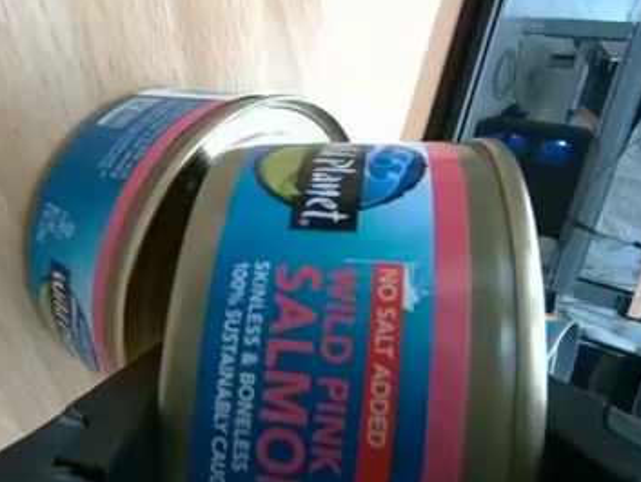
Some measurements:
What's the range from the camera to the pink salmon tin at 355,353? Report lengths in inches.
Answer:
Around 3.0in.
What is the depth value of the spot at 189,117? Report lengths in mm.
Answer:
Around 130mm.
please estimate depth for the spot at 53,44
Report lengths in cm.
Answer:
Around 12.9cm.
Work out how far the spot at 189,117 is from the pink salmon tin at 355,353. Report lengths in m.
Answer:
Around 0.076m.
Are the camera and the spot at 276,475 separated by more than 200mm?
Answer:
No.
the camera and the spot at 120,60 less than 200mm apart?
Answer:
Yes.
